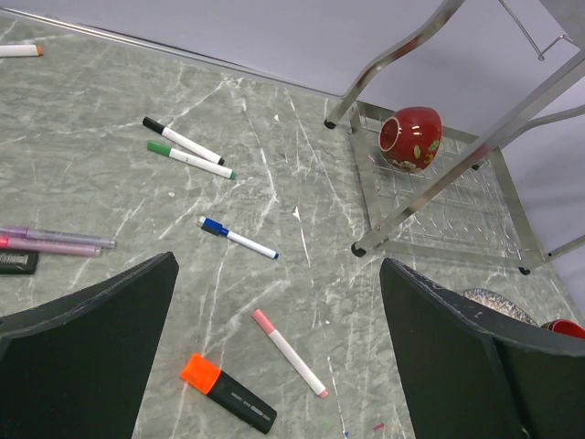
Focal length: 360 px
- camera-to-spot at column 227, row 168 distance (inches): 19.7
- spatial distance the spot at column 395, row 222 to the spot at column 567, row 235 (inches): 22.0
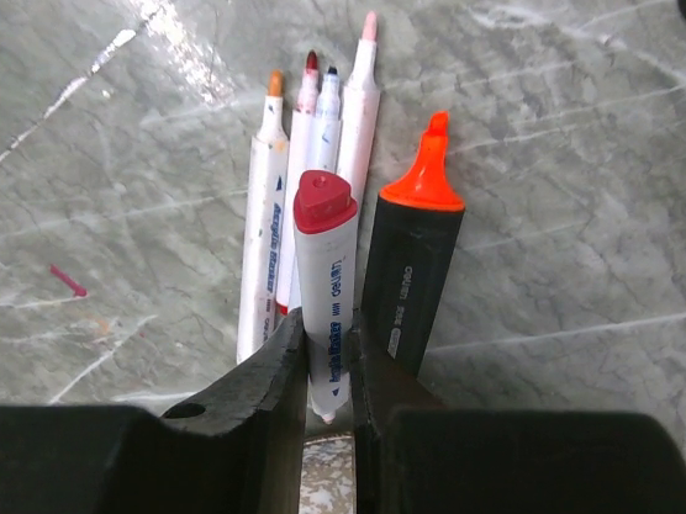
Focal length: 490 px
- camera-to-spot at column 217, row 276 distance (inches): 7.1
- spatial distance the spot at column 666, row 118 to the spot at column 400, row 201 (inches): 3.4
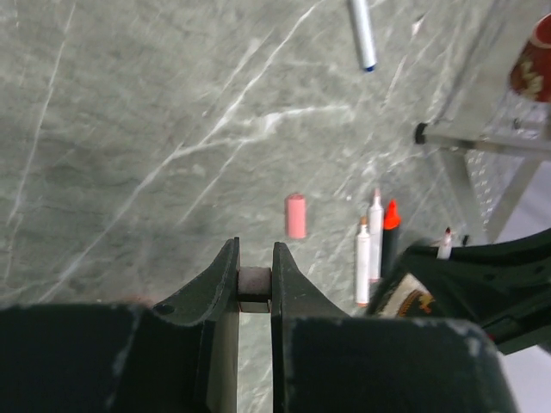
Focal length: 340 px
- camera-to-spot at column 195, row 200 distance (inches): 7.2
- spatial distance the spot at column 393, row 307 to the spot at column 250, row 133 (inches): 13.5
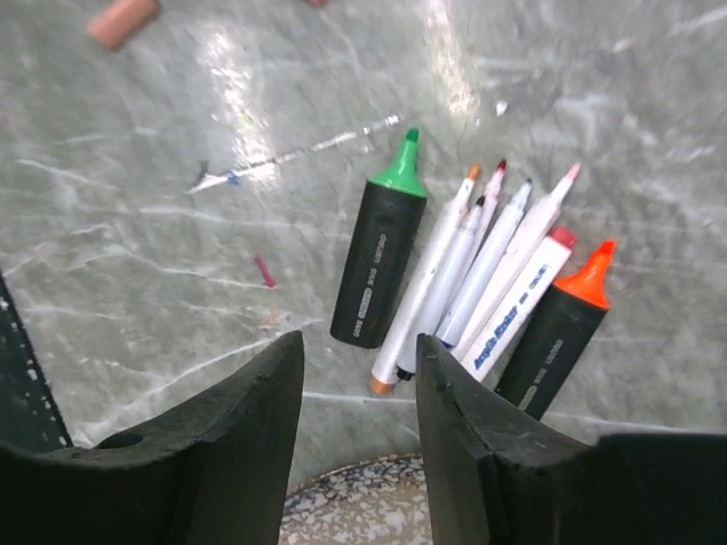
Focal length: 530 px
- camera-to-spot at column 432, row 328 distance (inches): 9.2
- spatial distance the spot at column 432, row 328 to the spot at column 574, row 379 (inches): 2.9
